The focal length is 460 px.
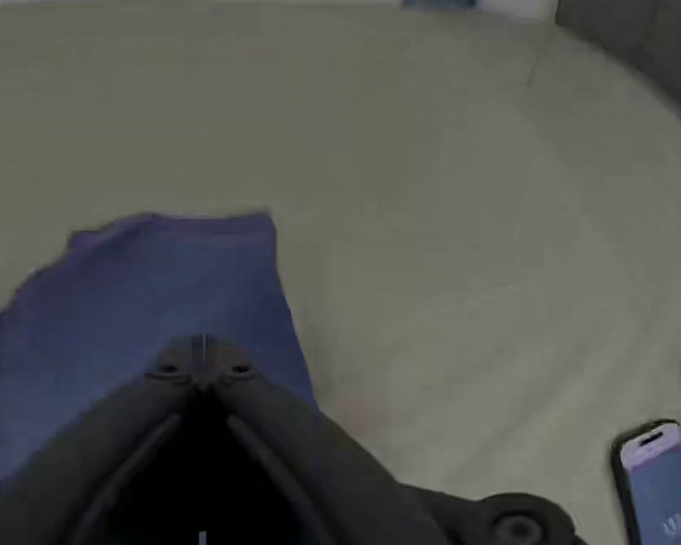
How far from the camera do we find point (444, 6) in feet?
2.90

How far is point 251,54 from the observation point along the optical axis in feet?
1.89

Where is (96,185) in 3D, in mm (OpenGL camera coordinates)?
(-210, 70, -354)

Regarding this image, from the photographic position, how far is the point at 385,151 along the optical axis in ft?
1.50

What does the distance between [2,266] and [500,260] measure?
39.0cm

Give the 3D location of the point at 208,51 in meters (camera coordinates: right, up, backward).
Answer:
(-0.176, 0.304, -0.566)

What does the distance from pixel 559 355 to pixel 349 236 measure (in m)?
0.19

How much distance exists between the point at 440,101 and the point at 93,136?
16.18 inches

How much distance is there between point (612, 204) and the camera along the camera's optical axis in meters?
0.44

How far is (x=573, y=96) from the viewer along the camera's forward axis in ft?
1.95

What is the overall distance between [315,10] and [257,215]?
576 mm

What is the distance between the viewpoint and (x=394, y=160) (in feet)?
1.46

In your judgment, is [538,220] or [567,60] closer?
[538,220]

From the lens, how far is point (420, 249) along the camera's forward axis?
37.2 cm

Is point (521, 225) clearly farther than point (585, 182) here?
No

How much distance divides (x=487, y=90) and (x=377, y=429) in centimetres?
48.2

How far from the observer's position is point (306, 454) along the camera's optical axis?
0.08 m

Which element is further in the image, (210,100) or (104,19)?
(104,19)

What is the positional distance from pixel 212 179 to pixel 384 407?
0.24 m

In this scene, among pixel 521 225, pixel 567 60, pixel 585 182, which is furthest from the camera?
pixel 567 60

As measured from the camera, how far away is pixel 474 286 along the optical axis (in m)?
0.36

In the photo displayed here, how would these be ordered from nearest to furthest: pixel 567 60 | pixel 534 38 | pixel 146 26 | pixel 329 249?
pixel 329 249 < pixel 146 26 < pixel 567 60 < pixel 534 38

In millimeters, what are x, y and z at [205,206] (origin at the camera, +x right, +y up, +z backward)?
(-110, 52, -362)
